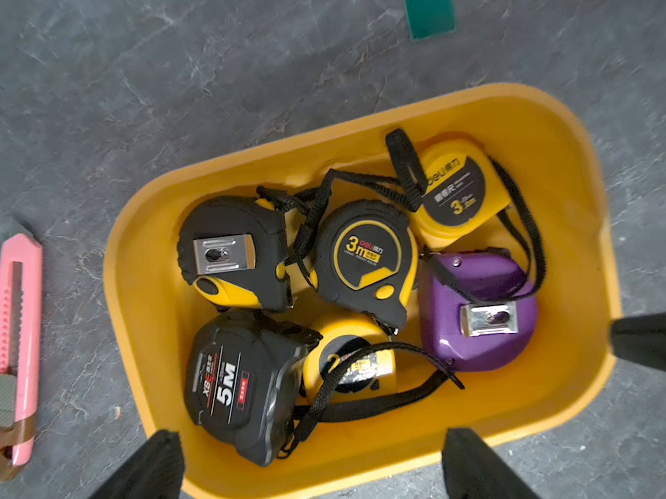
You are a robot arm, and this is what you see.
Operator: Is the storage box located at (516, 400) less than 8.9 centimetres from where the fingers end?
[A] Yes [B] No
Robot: B
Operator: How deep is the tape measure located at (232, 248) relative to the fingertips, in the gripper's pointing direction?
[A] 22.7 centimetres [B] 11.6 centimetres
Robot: B
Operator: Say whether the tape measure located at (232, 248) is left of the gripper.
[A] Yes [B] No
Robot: A
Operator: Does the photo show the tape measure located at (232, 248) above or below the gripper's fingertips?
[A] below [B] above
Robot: B
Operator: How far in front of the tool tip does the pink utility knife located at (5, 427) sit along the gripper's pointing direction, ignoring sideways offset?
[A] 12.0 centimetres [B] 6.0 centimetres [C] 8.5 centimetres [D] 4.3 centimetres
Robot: C
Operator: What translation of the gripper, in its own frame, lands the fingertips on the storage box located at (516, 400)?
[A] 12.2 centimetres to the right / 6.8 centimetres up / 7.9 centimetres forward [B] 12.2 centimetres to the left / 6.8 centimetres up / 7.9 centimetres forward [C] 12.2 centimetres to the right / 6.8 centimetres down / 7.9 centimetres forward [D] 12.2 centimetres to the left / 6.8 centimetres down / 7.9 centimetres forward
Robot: C
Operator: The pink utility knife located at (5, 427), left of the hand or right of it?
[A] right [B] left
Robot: B
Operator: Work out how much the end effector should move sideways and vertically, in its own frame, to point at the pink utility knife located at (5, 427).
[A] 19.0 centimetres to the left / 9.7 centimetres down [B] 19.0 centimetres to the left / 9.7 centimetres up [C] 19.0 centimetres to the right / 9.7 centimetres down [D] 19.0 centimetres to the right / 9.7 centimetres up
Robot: A
